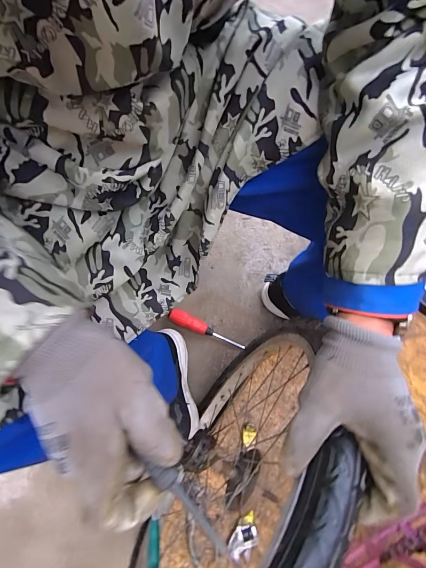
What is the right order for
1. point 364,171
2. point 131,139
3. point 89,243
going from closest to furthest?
point 364,171 → point 131,139 → point 89,243

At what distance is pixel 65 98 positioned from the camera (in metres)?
0.258

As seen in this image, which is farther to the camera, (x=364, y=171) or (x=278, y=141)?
(x=278, y=141)

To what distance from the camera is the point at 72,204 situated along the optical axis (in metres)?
0.334

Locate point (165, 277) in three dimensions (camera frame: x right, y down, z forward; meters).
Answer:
(-0.071, -0.009, 0.454)

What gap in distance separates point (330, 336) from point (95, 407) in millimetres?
191

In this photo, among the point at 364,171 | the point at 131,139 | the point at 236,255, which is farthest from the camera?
the point at 236,255

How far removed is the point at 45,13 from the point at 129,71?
6.2 centimetres

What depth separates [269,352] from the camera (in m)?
0.520

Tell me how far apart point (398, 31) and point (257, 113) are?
4.83 inches

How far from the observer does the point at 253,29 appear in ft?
1.107

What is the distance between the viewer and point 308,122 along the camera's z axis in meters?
0.313

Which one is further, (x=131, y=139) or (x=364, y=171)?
(x=131, y=139)

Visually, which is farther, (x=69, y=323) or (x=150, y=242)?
(x=150, y=242)

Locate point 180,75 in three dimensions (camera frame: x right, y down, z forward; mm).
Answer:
(-29, -182, 283)

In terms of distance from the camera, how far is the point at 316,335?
1.209 ft

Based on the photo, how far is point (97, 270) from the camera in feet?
1.268

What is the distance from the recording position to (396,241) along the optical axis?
0.764 feet

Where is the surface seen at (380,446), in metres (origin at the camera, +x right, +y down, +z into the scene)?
(0.118, 0.115, 0.215)

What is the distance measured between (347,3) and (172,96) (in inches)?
5.68

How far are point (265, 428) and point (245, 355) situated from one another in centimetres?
16.8

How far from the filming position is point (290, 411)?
645mm

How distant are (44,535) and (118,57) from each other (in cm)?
76.3
